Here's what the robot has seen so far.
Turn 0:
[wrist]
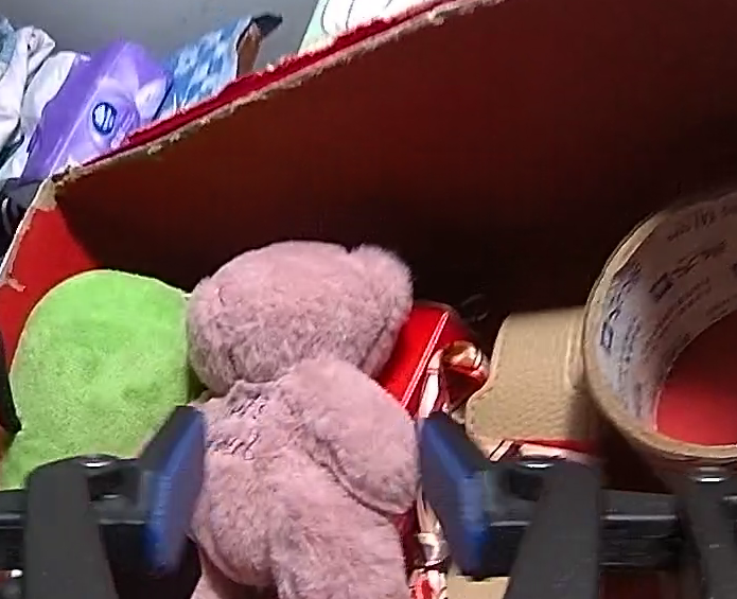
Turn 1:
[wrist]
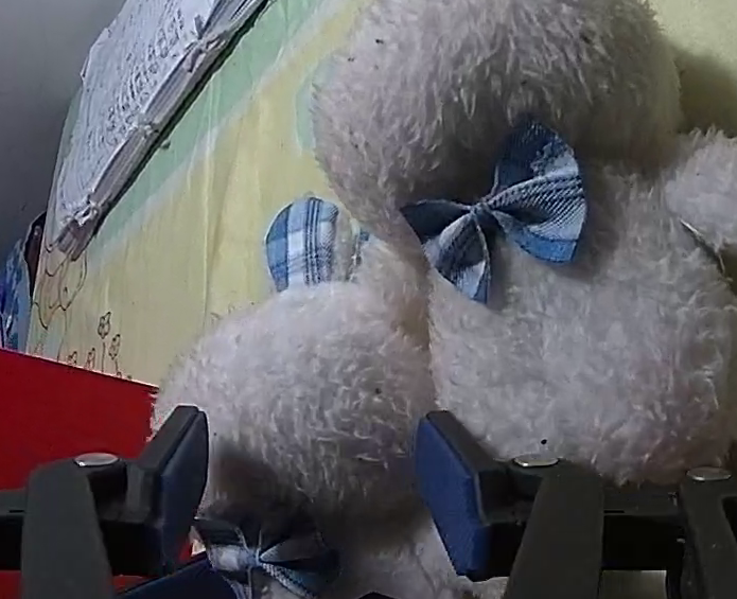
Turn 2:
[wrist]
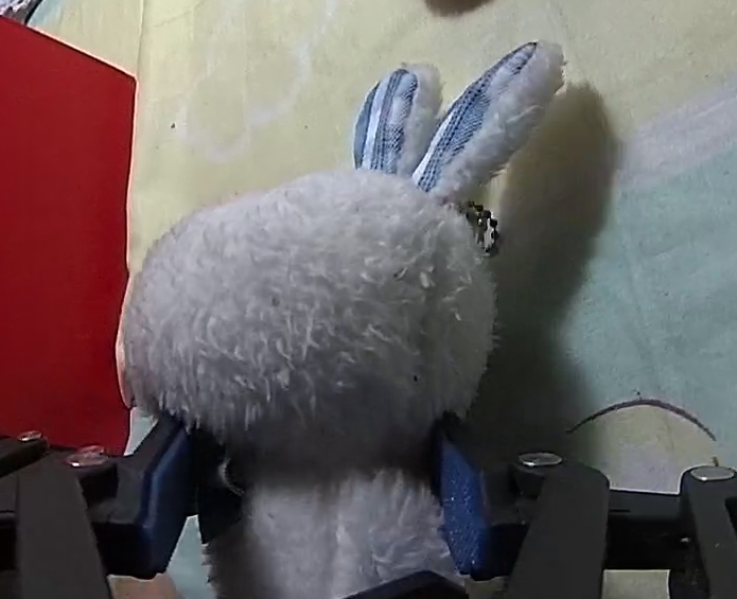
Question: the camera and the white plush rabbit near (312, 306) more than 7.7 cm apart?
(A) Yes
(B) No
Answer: A

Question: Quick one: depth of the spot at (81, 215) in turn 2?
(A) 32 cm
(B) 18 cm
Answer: A

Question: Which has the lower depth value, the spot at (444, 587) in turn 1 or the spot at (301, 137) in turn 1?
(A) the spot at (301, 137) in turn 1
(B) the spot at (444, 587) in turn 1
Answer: B

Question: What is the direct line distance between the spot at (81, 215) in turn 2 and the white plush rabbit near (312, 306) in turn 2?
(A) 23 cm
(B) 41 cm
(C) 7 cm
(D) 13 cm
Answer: A

